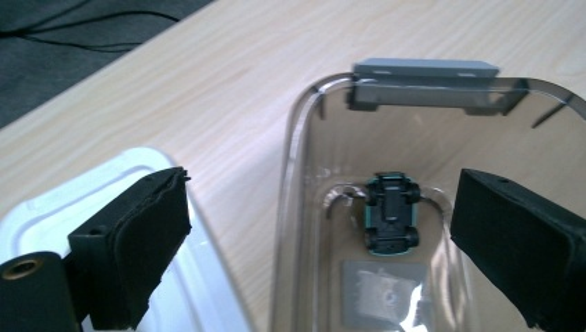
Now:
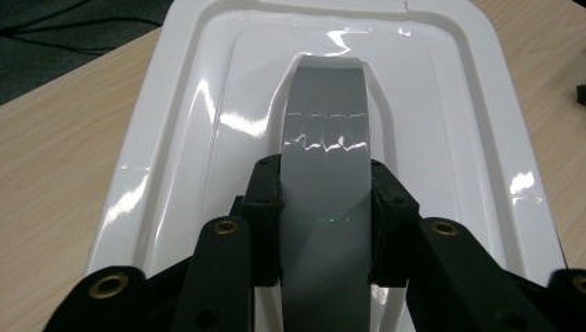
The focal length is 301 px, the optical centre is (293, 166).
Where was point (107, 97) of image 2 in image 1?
[115, 112]
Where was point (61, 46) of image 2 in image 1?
[73, 44]
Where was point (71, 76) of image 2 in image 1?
[77, 90]
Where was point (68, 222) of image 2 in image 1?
hidden
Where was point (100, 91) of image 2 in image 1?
[108, 106]
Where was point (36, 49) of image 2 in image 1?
[50, 48]
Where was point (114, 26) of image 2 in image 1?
[124, 21]
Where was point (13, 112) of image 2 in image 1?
[20, 133]
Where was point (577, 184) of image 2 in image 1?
out of view
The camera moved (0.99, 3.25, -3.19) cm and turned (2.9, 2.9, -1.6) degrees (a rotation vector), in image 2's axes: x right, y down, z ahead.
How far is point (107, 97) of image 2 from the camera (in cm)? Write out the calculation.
Match in image 1: (115, 112)
Lens distortion: small
Without the rotation = (115, 112) rotated by (-2.9, -2.9, 1.6) degrees = (97, 121)
Disparity in y = 121 − 97 = 24 px
Pixels from centre = 121 − 166 = -45 px
Depth = (focal length × move down − pixels from centre × move ahead) ÷ disparity = (301 × 3.25 − (-45) × (-3.19)) ÷ 24 = (978.25 − 143.55) ÷ 24 = 834.7 ÷ 24 = 34.8 cm
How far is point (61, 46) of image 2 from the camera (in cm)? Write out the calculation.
Match in image 1: (73, 44)
Lens distortion: small
Without the rotation = (73, 44) rotated by (-2.9, -2.9, 1.6) degrees = (57, 51)
Disparity in y = 51 − 46 = 5 px, too small to triangulate
Estimated depth ≈ 122.9 cm
